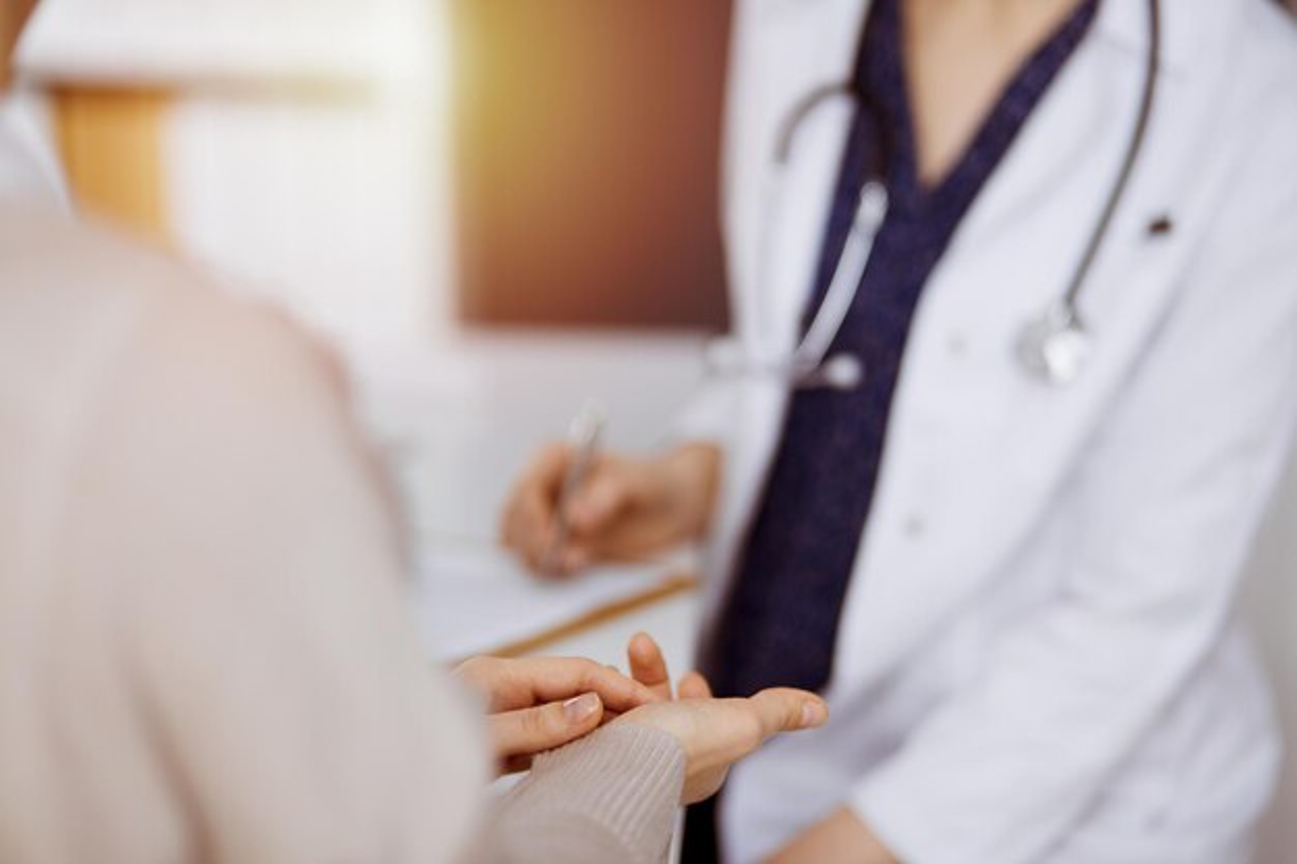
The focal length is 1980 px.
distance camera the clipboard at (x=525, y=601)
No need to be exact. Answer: Around 139cm.
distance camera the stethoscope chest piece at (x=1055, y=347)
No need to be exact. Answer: Around 132cm.
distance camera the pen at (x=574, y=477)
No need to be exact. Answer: Around 147cm.
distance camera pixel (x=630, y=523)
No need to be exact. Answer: Around 150cm.
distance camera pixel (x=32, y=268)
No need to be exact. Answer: Around 79cm.
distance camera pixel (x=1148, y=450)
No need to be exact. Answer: Around 131cm.
